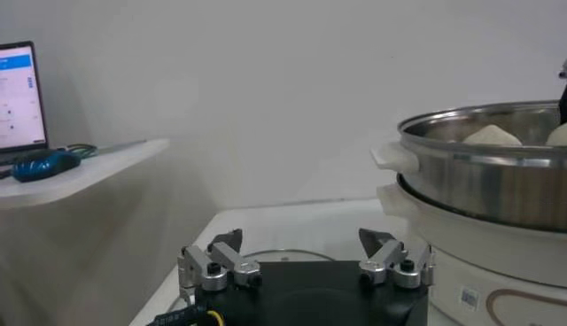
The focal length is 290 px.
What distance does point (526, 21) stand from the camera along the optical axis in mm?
579

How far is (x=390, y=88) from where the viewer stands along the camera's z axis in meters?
0.640

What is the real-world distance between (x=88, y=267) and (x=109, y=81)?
0.562 meters

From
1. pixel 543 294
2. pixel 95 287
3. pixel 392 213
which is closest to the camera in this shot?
pixel 543 294

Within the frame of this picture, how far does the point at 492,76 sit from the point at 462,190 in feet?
1.571

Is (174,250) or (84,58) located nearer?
(84,58)

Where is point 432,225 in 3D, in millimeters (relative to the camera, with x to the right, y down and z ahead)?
(163, 66, 323)

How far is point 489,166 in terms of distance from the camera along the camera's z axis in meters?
0.252

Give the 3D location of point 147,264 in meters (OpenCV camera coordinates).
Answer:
(-0.404, 0.287, 0.842)

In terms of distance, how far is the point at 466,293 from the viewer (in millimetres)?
304

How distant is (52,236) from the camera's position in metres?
0.848

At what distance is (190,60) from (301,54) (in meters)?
0.258

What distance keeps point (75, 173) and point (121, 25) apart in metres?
0.420

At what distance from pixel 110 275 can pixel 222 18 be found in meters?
0.793

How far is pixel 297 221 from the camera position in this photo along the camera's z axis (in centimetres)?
65.1

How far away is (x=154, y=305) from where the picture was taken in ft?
1.456

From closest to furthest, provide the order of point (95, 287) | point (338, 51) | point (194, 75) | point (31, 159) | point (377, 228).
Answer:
point (31, 159)
point (377, 228)
point (338, 51)
point (194, 75)
point (95, 287)

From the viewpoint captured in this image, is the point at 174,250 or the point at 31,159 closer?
the point at 31,159

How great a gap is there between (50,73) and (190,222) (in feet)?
1.663

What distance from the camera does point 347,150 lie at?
2.261 ft

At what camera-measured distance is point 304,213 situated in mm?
681

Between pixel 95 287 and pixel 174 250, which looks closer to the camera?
pixel 174 250

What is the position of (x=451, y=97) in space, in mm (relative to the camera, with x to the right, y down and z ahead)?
(362, -148, 633)
